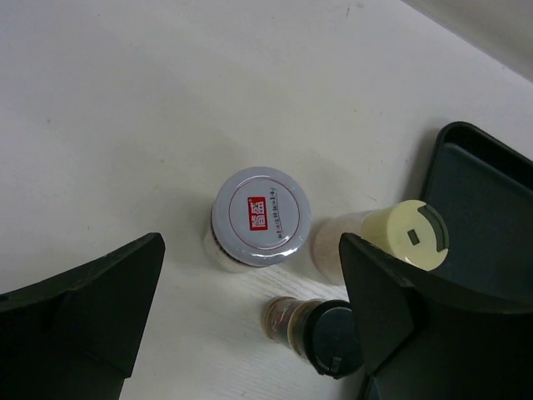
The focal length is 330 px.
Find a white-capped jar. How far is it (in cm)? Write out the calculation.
Location: (260, 227)
Endpoints: (211, 209), (308, 234)
Size in the image = sqrt((308 - 211)**2 + (234 - 209)**2) = 100 px
Real size ~ 6.1 cm
Depth = focal length * real size / size in the image = 330 * 6.1 / 100 = 20.1 cm
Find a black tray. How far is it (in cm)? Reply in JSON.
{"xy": [478, 183], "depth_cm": 36.8}
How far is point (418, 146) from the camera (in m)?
0.361
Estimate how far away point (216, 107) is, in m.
0.313
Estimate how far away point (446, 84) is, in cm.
39.5
